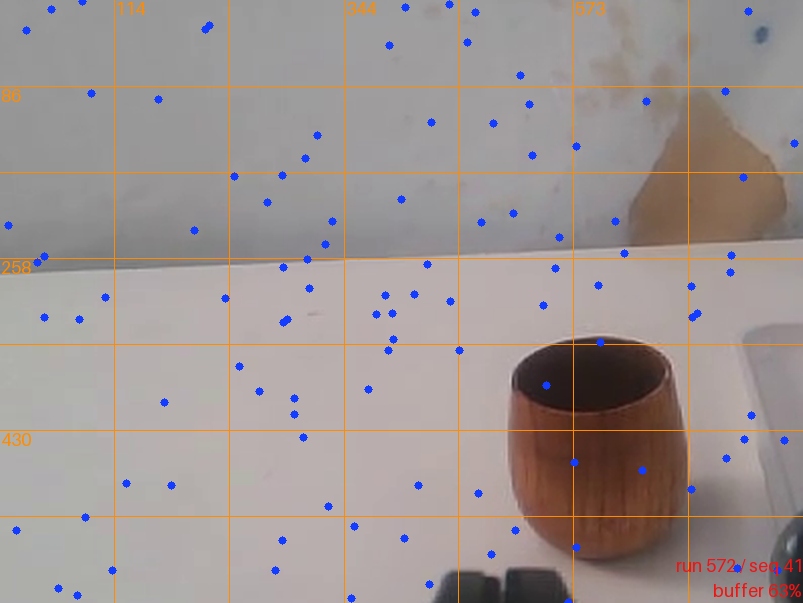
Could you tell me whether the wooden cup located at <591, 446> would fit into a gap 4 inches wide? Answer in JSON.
{"result": true}
